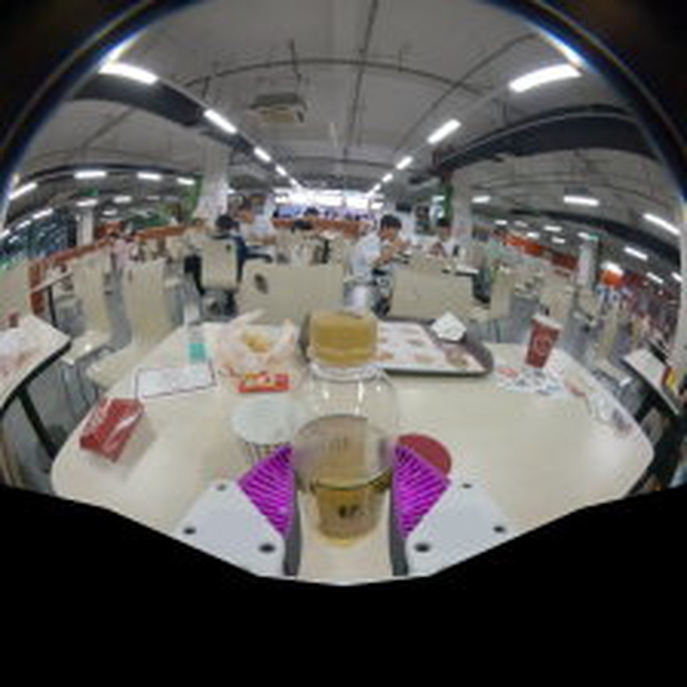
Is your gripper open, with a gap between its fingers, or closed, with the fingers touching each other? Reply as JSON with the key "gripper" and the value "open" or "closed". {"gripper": "open"}
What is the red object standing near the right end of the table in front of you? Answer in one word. Cup
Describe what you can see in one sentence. In a large dining hall with pale chairs and a few seated people, a clear bottle with a tan cap stands between two purple gripper fingers at a pale table scattered with food packaging, cups and a tray.
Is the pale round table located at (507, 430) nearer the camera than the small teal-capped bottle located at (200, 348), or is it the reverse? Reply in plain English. The pale round table sits closer.
